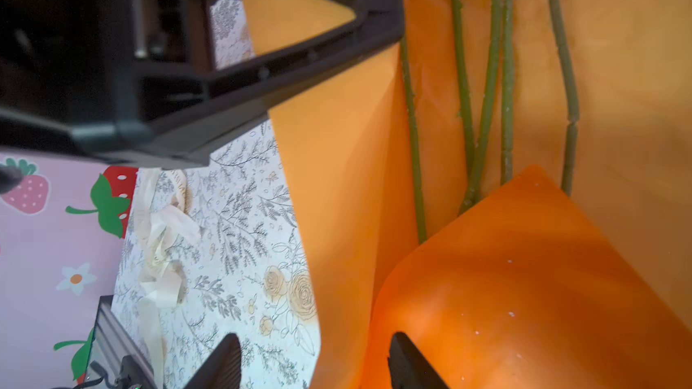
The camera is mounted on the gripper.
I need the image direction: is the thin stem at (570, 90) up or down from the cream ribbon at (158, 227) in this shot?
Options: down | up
up

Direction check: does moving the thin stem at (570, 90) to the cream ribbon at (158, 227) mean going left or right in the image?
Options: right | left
left

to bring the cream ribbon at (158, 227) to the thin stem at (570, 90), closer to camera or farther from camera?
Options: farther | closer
closer

